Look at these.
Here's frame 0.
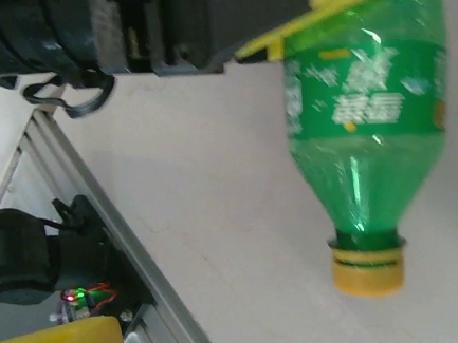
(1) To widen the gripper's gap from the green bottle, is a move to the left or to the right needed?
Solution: left
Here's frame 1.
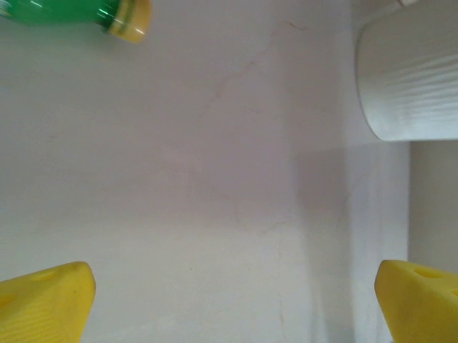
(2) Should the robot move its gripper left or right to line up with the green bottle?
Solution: left
